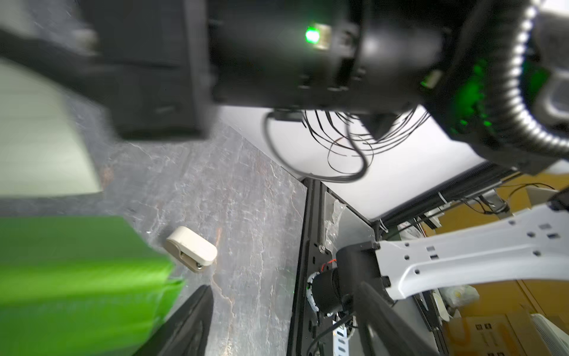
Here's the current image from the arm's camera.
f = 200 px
In which lateral direction, left or right, does the small beige stapler seen at [191, 248] sit relative to the gripper? Return JSON. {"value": "left"}
find the forward offset of the small beige stapler seen at [191, 248] from the fingertips along the gripper's pointing direction
In mm, please. Return JSON. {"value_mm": 128}
